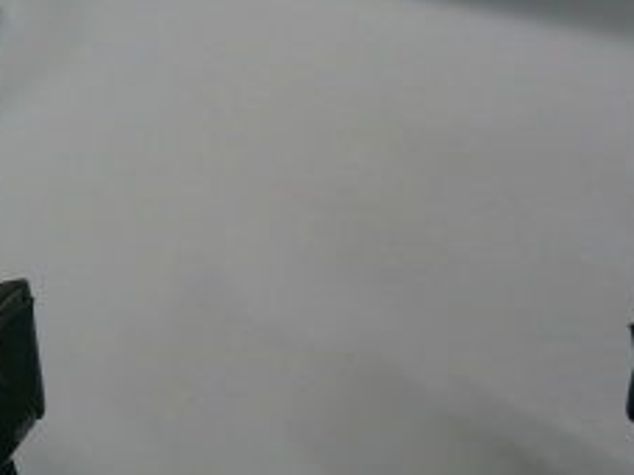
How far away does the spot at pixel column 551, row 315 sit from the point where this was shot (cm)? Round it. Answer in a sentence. The estimated depth of the spot at pixel column 551, row 315 from the camera is 14 centimetres.
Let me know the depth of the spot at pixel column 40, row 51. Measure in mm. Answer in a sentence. Seen from the camera, the spot at pixel column 40, row 51 lies at a depth of 244 millimetres.
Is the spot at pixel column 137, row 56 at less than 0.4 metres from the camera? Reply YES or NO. YES
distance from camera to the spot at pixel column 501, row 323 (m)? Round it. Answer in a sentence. The spot at pixel column 501, row 323 has a depth from the camera of 0.14 metres.
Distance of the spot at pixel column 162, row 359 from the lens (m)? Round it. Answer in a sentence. From the viewpoint of this photo, the spot at pixel column 162, row 359 is 0.15 metres away.
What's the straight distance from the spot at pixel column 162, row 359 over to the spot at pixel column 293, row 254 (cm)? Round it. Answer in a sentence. Going straight from the spot at pixel column 162, row 359 to the spot at pixel column 293, row 254 covers 4 centimetres.
